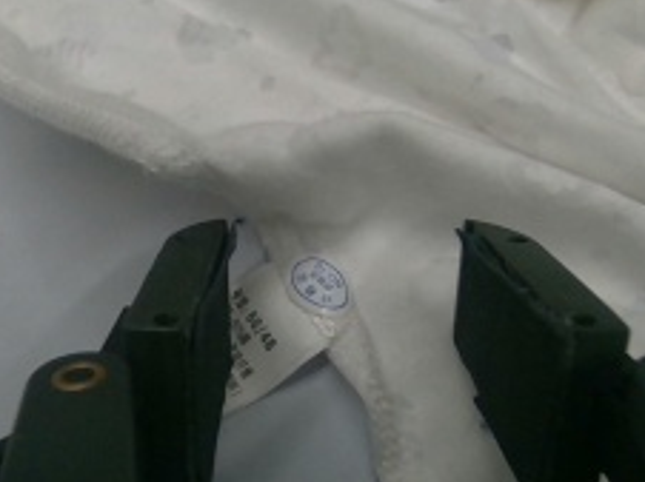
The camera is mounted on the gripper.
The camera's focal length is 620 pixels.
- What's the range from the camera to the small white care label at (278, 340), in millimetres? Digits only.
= 90
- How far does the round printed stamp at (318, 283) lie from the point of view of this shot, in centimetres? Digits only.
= 9.4
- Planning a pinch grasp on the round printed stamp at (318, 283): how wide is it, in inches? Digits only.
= 0.4
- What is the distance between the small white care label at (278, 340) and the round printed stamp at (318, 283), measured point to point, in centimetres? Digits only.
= 1.1
